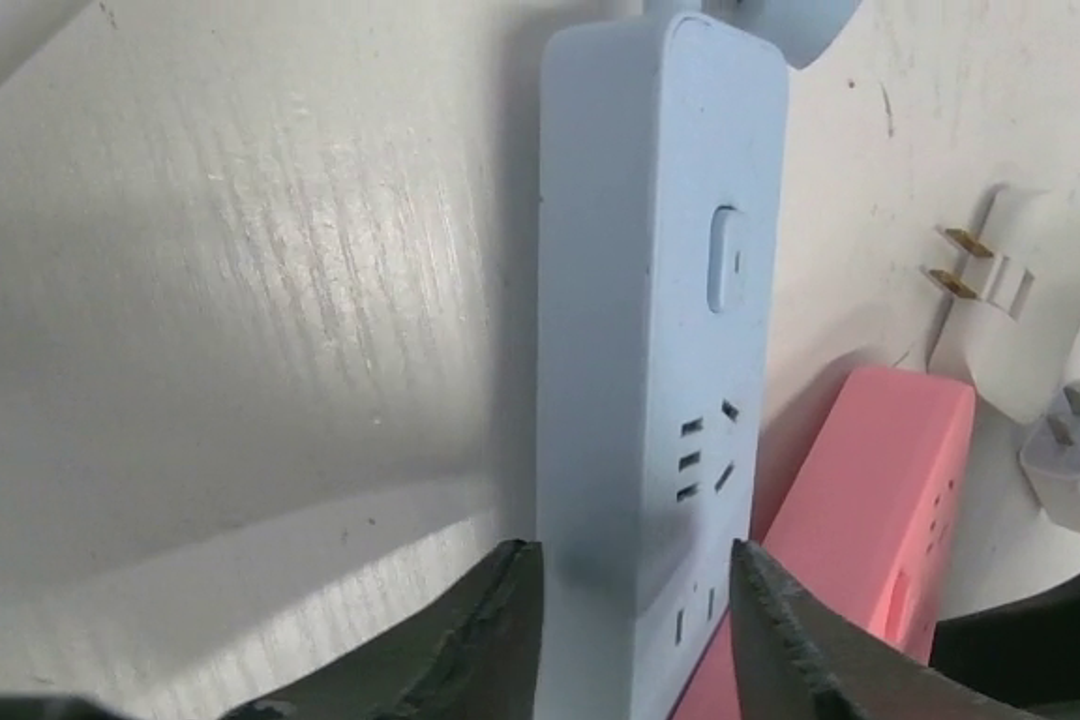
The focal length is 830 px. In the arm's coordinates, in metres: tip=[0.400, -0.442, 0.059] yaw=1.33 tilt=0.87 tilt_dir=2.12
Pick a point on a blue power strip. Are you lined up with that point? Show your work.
Blue power strip: at (644, 375)
Spot straight below the gripper: (617, 568)
Error right in the image ≈ 0.001 m
Error up in the image ≈ 0.036 m
Image right, in the arm's axes = (cos(yaw), sin(yaw)) = (cos(1.33), sin(1.33)) = (0.238, 0.971)
Image up, in the arm's axes = (-sin(yaw), cos(yaw)) = (-0.971, 0.238)
Move = error right × image right + error up × image up = 0.001 × (0.238, 0.971) + 0.036 × (-0.971, 0.238) = (-0.035, 0.010) m
New position = tip + move = (0.400, -0.442) + (-0.035, 0.010) = (0.365, -0.432) m
Length of the move = √((-0.035)² + 0.010²) = 0.036 m
Lined up (within 0.02 m)? 0.036 ≥ 0.02, so no
